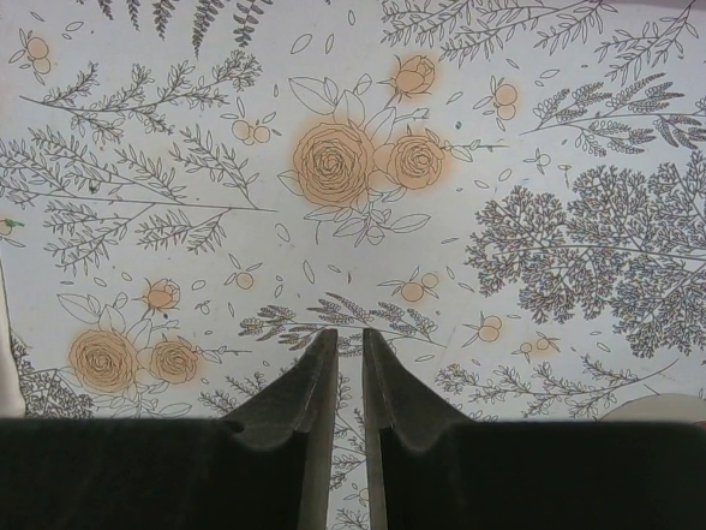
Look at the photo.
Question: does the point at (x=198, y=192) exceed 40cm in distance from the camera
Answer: Nope

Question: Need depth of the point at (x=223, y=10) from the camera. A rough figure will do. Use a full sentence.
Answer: Judging by eye, the point at (x=223, y=10) is 22cm from the camera.

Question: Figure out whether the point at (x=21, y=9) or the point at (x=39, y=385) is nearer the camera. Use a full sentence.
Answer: The nearer to the camera, of the point at (x=39, y=385) and the point at (x=21, y=9), is the point at (x=21, y=9).

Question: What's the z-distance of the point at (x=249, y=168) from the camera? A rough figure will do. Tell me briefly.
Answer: From the lens, the point at (x=249, y=168) is about 24cm away.

